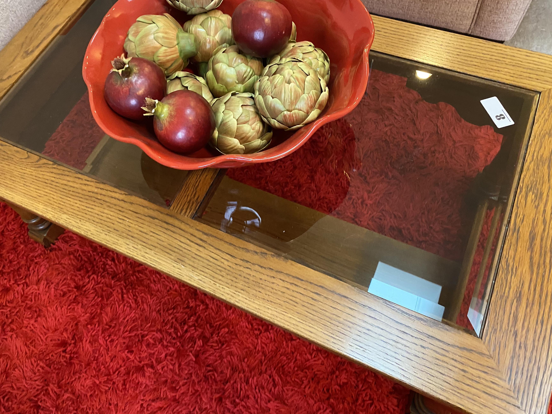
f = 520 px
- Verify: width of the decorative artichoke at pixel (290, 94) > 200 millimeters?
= no
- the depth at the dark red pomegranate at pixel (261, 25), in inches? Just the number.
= 25.0
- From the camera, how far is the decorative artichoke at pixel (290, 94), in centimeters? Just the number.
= 61.5
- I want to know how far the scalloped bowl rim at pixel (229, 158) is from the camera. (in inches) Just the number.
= 22.9
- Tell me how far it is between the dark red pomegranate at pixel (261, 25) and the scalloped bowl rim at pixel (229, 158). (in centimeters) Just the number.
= 17.8
